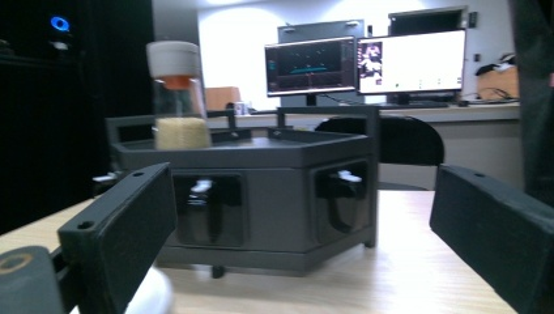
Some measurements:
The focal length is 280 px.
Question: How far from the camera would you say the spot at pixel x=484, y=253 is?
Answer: 7.9 cm.

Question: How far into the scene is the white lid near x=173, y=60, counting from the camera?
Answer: 31.7 cm.

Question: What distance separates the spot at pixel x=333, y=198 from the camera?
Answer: 26.8 cm.

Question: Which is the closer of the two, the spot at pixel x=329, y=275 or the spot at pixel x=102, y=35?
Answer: The spot at pixel x=329, y=275.

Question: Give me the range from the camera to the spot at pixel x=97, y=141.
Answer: 155.4 cm.

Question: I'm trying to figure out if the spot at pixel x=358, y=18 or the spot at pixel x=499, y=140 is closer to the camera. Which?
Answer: The spot at pixel x=499, y=140.

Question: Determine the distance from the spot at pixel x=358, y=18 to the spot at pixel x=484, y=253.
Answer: 421.7 cm.

